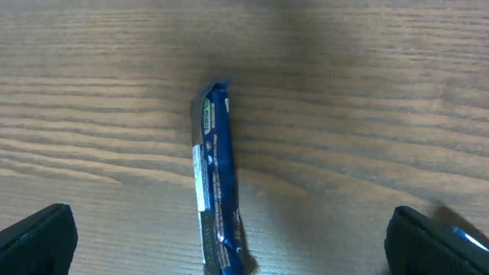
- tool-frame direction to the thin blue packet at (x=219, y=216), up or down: down
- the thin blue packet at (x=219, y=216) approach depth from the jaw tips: 0.09 metres
